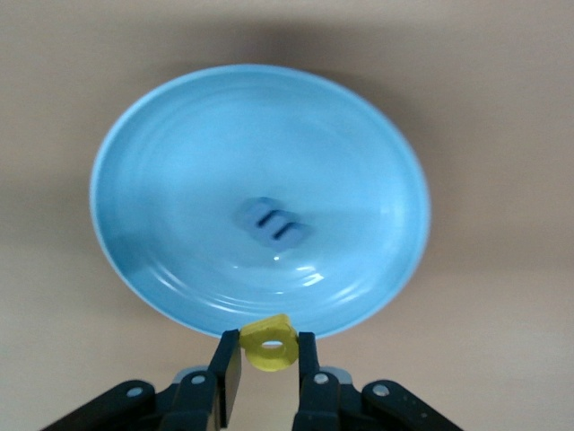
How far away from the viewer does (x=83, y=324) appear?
29.0 centimetres

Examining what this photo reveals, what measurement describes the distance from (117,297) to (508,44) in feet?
0.996

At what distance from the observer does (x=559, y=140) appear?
0.199m

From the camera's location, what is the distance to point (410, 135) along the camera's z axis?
19.8 cm

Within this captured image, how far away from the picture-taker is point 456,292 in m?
0.265

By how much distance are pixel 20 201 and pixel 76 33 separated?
0.120m

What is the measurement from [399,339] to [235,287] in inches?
5.87

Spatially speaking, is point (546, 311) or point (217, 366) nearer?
point (217, 366)

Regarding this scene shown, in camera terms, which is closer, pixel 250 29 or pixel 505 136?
pixel 250 29

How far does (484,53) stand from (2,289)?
0.364m

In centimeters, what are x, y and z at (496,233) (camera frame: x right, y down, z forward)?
(14.1, 1.0, 23.5)

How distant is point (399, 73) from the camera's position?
18.1 centimetres

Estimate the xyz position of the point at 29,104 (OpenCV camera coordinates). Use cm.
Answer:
(-14.5, -6.4, 19.1)

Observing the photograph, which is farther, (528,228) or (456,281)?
(456,281)

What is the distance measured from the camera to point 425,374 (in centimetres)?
32.3

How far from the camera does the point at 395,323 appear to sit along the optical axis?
28.5 cm

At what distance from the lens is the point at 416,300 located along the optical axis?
0.885 ft

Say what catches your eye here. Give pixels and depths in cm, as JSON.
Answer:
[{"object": "blue plate", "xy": [178, 136], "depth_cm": 19.4}]
